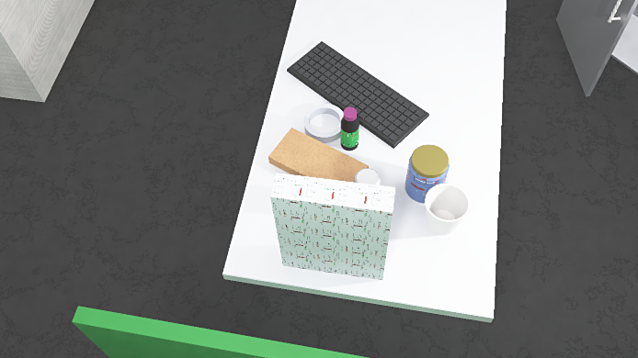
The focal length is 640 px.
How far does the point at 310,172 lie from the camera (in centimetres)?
147.0

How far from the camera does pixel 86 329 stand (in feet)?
2.456

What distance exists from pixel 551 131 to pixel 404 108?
3.430 feet

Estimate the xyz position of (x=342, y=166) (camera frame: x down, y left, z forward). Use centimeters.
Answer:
(-2.8, -5.3, 147.5)

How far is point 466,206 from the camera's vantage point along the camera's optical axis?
135.9cm

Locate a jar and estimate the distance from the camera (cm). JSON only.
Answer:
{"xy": [426, 171], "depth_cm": 135.5}

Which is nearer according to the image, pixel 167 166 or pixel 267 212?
pixel 267 212

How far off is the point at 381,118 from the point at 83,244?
1228mm

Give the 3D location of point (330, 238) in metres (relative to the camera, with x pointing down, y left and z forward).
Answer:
(0.113, -0.022, 1.228)

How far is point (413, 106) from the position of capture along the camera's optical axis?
157.5 centimetres

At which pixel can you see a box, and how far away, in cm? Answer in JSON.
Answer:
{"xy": [313, 159], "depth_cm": 148.8}

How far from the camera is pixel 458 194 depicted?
137.9 centimetres

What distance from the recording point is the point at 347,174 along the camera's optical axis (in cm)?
146.3

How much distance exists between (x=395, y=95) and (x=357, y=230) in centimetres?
51.9

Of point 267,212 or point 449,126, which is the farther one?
point 449,126

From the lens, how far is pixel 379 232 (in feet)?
3.859

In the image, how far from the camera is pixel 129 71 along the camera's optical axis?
262.2 centimetres

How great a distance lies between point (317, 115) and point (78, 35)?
1617mm

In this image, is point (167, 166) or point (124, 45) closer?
point (167, 166)
